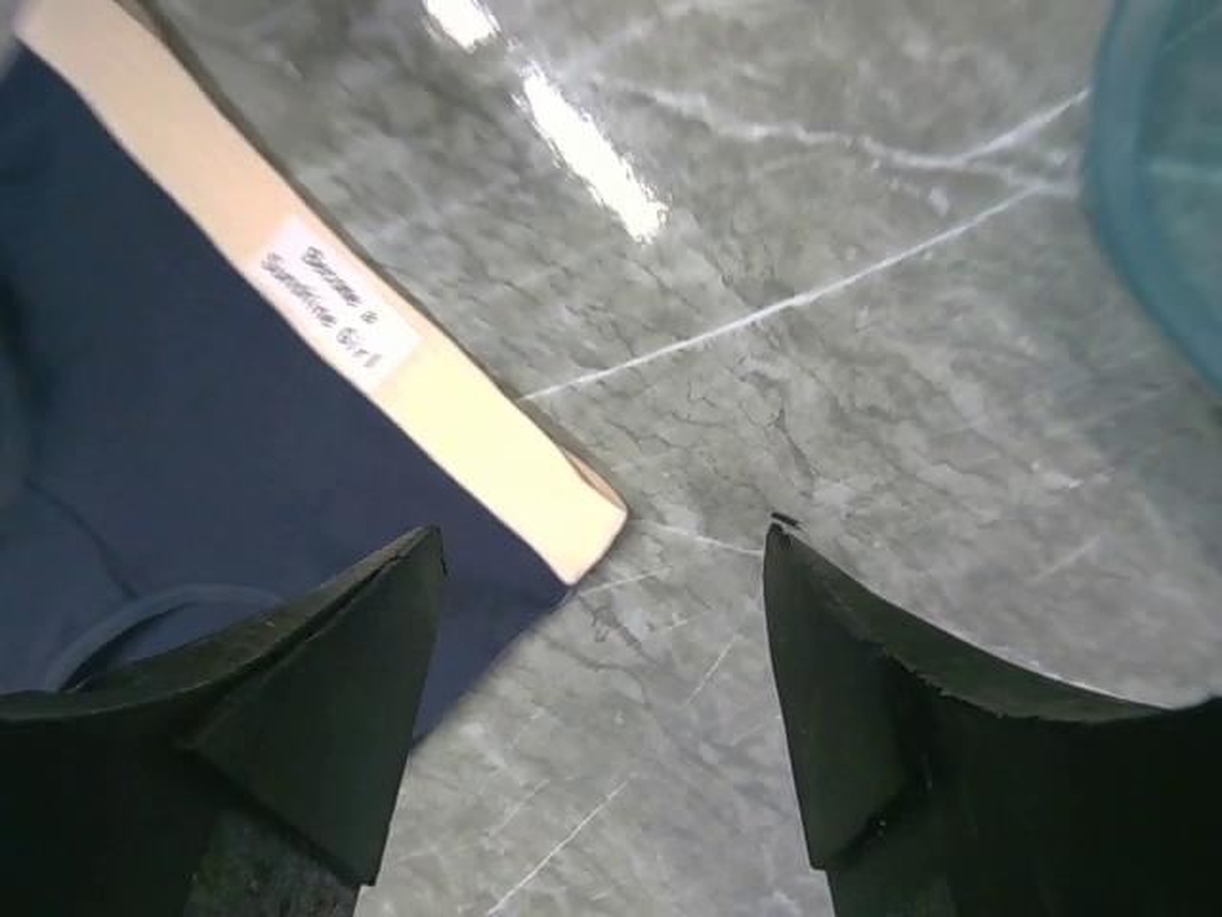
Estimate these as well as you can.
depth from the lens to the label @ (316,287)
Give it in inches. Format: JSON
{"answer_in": 10.6}
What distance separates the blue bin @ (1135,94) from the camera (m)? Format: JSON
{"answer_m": 0.176}
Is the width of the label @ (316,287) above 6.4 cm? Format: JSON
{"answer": false}
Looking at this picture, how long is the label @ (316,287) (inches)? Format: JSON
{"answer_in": 2.5}
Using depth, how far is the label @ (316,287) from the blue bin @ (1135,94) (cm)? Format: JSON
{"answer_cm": 25.2}
